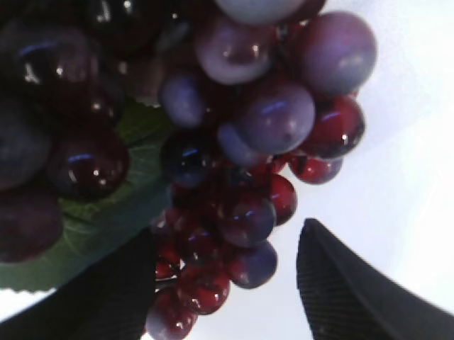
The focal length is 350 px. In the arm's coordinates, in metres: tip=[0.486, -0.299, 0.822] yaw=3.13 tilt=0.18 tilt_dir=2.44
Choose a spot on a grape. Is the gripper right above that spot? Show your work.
Grape: pixel (234, 142)
Spot straight below the gripper: (225, 229)
Gap right in the image ~ 0.002 m
Gap up in the image ~ 0.037 m
Image right, in the arm's axes = (cos(yaw), sin(yaw)) = (cos(3.13), sin(3.13)) = (-1.000, 0.012)
Image up, in the arm's axes = (-sin(yaw), cos(yaw)) = (-0.012, -1.000)
Move = gap right * image right + gap up * image up = 0.002 * (-1.000, 0.012) + 0.037 * (-0.012, -1.000) = (-0.002, -0.037) m
New position = tip + move = (0.486, -0.299) + (-0.002, -0.037) = (0.484, -0.336) m
Length of the move = sqrt((-0.002)**2 + (-0.037)**2) = 0.037 m
Lined up (within 0.02 m)? 0.037 >= 0.02, so no
